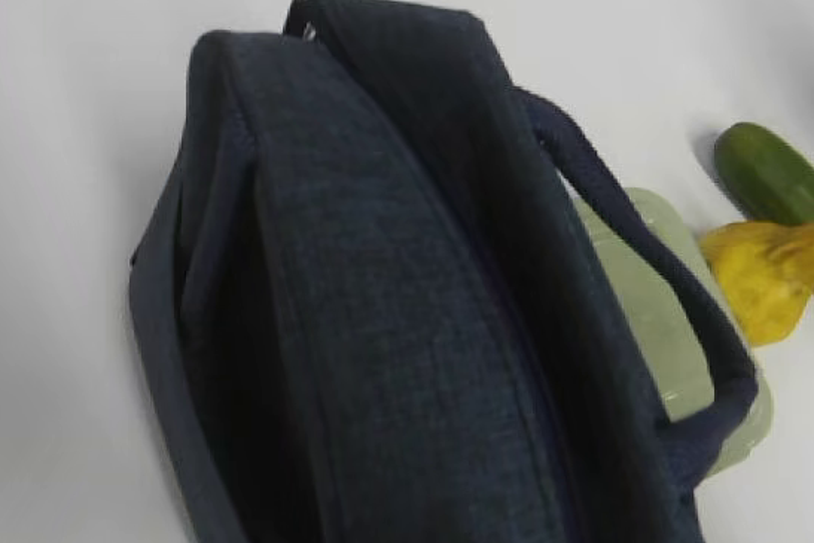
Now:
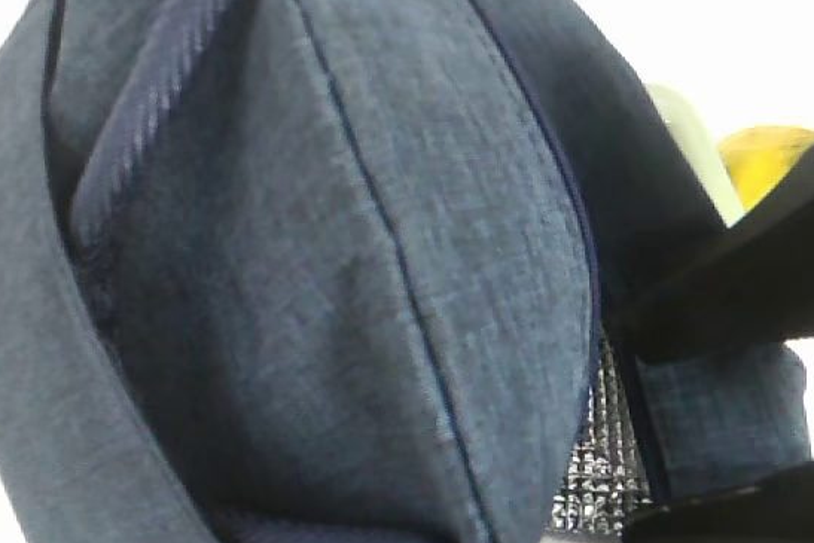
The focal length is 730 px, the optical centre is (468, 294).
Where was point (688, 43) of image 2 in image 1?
[667, 151]
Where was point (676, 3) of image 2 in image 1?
[655, 116]
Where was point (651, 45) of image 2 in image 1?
[633, 153]
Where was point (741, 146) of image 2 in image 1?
[716, 242]
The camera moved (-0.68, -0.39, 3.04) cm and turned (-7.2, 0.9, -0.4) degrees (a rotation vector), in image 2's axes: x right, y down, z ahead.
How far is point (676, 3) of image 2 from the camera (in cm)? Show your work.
In image 1: (655, 116)
Lens distortion: small
Corrected for the turn = (655, 116) rotated by (7.2, -0.9, 0.4) degrees = (652, 17)
Shift in x = 652 - 676 = -24 px
Pixels from centre = 652 - 468 = 184 px
Depth = (focal length * move right - pixels from centre * move ahead) / shift = (730 * (-0.68) - 184 * 3.04) / (-24) = (-496.4 - 559.36) / (-24) = -1055.76 / (-24) = 44.0 cm
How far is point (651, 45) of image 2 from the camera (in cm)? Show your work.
In image 1: (633, 153)
Lens distortion: small
Corrected for the turn = (633, 153) rotated by (7.2, -0.9, 0.4) degrees = (628, 57)
Shift in x = 628 - 651 = -23 px
Pixels from centre = 628 - 468 = 160 px
Depth = (focal length * move right - pixels from centre * move ahead) / shift = (730 * (-0.68) - 160 * 3.04) / (-23) = (-496.4 - 486.4) / (-23) = -982.8 / (-23) = 42.7 cm
